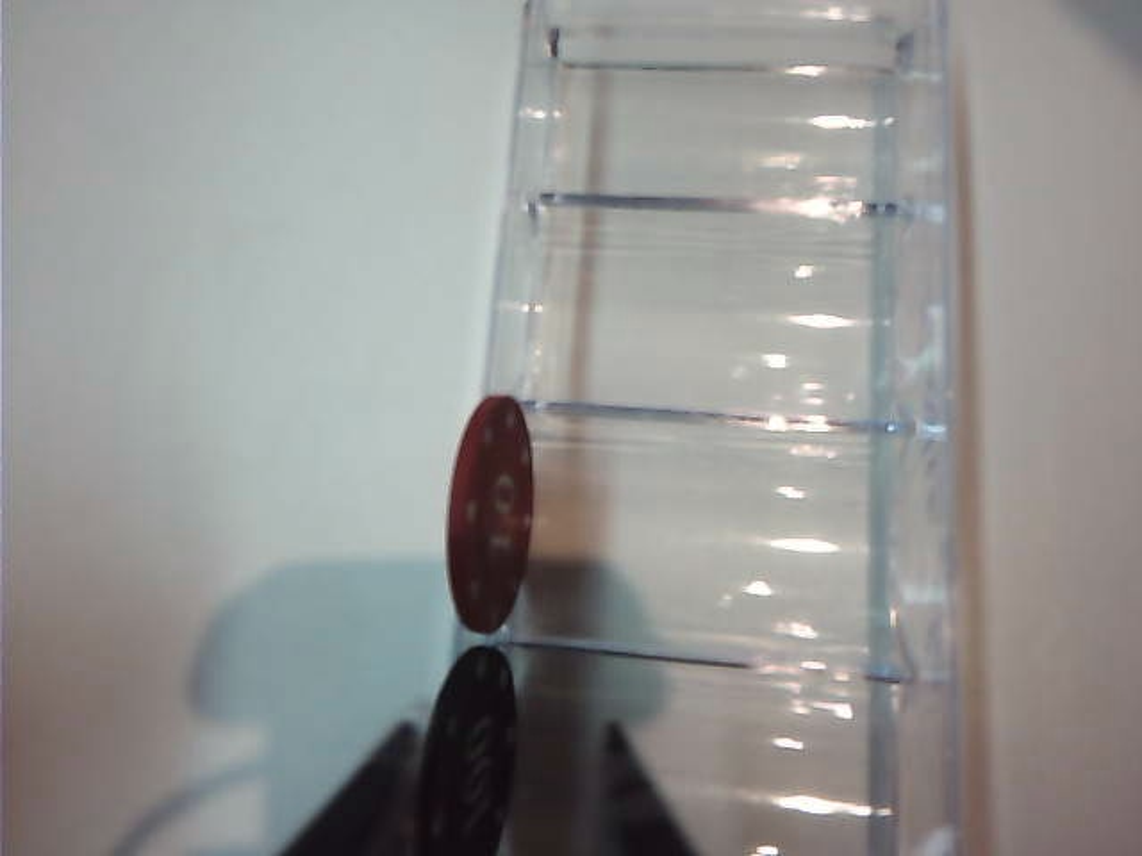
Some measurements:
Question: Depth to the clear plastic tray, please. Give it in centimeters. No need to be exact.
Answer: 16

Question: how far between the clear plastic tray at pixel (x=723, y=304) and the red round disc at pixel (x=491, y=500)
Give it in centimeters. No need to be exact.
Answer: 6

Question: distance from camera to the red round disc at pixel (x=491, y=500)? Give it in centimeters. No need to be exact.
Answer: 13

